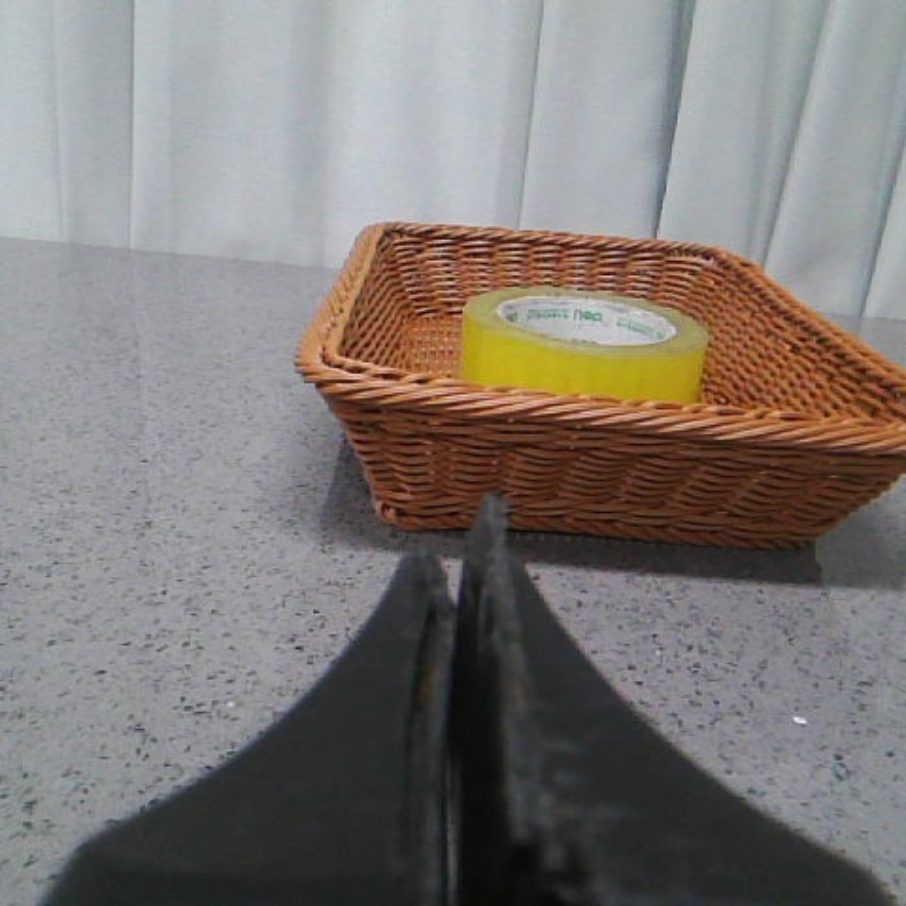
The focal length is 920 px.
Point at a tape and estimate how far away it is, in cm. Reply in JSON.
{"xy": [546, 338], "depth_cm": 38.3}
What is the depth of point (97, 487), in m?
0.365
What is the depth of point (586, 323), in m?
0.461
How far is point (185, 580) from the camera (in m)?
0.308
